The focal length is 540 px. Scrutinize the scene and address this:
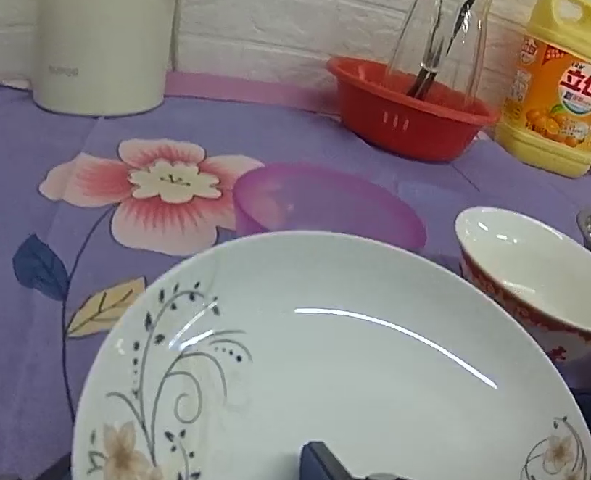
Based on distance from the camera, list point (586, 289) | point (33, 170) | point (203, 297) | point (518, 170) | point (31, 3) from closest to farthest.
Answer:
point (203, 297)
point (586, 289)
point (33, 170)
point (31, 3)
point (518, 170)

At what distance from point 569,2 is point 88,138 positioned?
57.4cm

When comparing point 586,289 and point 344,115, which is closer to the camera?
point 586,289

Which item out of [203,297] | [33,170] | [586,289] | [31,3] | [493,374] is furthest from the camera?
[31,3]

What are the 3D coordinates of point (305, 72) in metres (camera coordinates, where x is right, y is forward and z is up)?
(0.015, 0.627, 0.201)

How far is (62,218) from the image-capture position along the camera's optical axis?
0.951 ft

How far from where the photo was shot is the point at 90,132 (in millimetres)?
410

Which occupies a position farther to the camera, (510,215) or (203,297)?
(510,215)

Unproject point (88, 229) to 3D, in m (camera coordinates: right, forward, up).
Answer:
(-0.115, 0.287, 0.008)

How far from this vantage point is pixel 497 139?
0.66m

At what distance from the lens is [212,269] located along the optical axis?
0.17 metres

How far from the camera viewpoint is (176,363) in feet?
0.50

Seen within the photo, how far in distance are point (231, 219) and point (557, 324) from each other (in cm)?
19.6

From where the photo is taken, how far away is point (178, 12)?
55.3 cm

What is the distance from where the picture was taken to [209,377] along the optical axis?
0.16m

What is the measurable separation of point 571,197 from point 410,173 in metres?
0.23

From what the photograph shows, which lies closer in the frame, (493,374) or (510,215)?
(493,374)

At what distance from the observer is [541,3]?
0.57 m

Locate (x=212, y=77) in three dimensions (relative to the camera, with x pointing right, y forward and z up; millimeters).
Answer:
(-89, 587, 185)

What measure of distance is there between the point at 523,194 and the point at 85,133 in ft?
1.35

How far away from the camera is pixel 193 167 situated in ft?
1.26

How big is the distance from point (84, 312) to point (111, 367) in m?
0.11

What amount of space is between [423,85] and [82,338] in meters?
0.42
